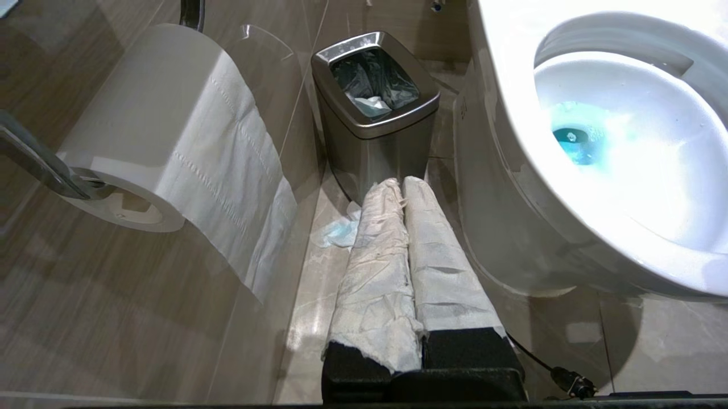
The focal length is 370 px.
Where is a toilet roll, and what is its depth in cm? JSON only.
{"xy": [170, 138], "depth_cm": 18.9}
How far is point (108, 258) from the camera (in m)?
0.27
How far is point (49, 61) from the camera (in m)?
0.21
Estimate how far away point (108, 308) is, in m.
0.27
